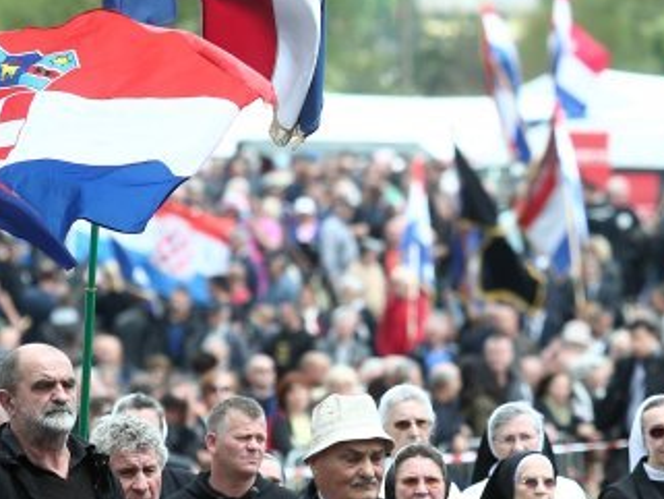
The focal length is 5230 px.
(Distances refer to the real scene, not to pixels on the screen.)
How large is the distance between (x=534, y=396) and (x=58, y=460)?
18193mm

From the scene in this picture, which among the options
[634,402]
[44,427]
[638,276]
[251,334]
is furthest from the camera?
[638,276]

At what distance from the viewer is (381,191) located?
65.6 metres

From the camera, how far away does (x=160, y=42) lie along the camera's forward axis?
71.4 feet

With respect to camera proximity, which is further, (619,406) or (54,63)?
(619,406)

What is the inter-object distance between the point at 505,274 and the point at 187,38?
2249 cm

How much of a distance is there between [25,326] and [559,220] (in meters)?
6.07

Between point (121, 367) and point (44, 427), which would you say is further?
point (121, 367)

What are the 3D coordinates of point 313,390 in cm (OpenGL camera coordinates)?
(-13, -95, -3518)

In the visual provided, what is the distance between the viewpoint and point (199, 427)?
34.7 meters

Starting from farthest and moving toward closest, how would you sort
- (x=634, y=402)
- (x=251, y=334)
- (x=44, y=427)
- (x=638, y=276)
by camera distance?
1. (x=638, y=276)
2. (x=251, y=334)
3. (x=634, y=402)
4. (x=44, y=427)

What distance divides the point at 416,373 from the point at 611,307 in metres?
17.9

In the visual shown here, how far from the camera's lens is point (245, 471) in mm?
22543

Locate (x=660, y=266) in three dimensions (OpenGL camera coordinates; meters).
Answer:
(3.62, -0.18, -57.49)

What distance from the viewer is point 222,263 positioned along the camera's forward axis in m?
48.0

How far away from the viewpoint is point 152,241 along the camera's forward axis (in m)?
47.0

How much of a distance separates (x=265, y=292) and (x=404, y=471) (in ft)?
110

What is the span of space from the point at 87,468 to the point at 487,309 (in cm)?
2540

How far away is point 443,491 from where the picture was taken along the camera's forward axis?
21.4m

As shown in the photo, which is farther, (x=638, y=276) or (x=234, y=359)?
(x=638, y=276)

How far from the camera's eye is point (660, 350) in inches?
1584

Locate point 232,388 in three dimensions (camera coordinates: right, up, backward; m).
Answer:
(-0.69, -0.96, -36.38)

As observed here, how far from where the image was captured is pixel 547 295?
1929 inches
